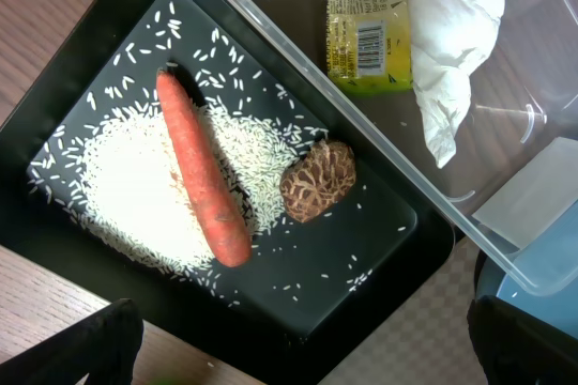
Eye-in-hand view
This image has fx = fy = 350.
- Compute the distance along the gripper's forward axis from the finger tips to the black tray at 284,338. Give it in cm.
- ~14.9 cm
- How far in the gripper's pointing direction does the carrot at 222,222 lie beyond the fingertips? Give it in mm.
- ~126 mm
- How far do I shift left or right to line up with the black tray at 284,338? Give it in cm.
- 1.9 cm left
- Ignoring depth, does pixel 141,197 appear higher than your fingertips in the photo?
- Yes
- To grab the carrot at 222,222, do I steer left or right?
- Left
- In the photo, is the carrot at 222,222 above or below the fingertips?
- Above
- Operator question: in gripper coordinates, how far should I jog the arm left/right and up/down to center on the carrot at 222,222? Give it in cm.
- 5.5 cm left, then 4.6 cm down
